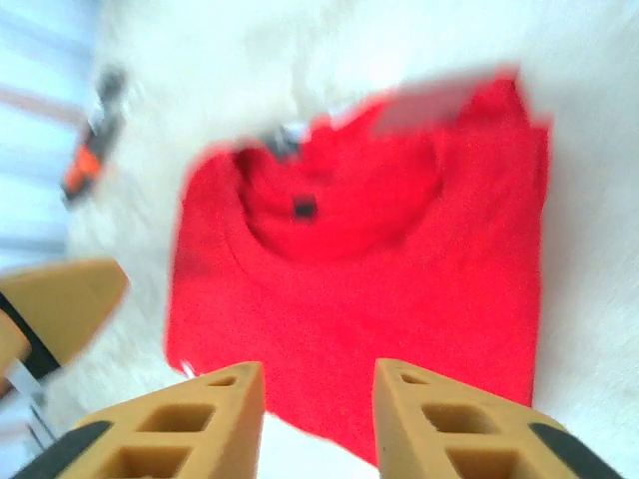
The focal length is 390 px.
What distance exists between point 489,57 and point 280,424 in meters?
0.247

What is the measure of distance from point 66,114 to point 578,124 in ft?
2.444

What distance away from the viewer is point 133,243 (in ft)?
1.448

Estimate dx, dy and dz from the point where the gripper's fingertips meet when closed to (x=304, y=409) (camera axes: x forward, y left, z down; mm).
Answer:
(118, 8, 59)

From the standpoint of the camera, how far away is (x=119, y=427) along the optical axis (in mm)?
63

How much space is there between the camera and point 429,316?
16.5 centimetres

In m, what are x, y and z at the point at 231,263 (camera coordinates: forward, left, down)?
(0.251, 0.055, 0.017)

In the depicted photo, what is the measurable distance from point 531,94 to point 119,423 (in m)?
0.195

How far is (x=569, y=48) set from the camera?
0.167 metres

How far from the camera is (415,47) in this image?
21.9 cm

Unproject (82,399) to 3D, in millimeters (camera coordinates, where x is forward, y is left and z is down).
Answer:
(494, 298, 206)

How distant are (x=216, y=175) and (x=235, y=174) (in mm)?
20

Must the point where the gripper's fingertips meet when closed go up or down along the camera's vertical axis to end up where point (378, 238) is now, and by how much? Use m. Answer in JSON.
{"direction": "up", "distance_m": 0.033}

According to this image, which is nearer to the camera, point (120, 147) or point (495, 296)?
point (495, 296)

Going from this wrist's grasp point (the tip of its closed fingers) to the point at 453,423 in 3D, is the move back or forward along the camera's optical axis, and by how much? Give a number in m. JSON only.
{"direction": "back", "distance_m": 0.020}

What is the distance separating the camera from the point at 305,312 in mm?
208

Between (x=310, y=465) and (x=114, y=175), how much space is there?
1.408 ft

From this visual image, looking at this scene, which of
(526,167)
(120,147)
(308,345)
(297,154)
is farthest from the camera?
(120,147)

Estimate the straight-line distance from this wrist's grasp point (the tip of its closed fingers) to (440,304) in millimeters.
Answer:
86

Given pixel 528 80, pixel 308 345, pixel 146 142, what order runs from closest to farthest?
1. pixel 528 80
2. pixel 308 345
3. pixel 146 142

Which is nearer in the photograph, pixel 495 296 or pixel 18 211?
pixel 495 296

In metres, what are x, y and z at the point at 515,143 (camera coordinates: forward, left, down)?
(0.148, -0.075, -0.036)

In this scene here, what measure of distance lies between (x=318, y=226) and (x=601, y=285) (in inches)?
5.04

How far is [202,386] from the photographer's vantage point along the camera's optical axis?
0.255 feet

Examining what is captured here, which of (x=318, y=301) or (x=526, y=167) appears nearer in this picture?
(x=526, y=167)

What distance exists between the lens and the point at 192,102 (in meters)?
0.385

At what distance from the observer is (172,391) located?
7.5 cm
